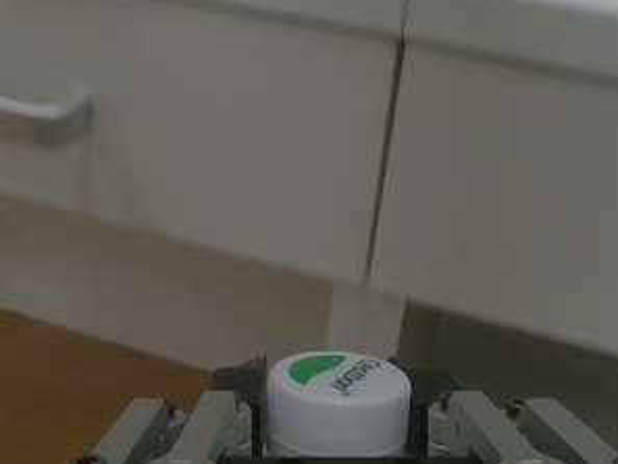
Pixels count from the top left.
In camera coordinates, the spot at (487, 292) has a depth of 358 mm.
The spot at (575, 325) appears at a camera distance of 355 mm.
The vector from the spot at (438, 198) to the spot at (103, 298) has a length of 844 mm.
The depth of the spot at (616, 340) is 353 mm.
Looking at the spot at (103, 298) and the spot at (254, 125), the camera sits closer to the spot at (254, 125).
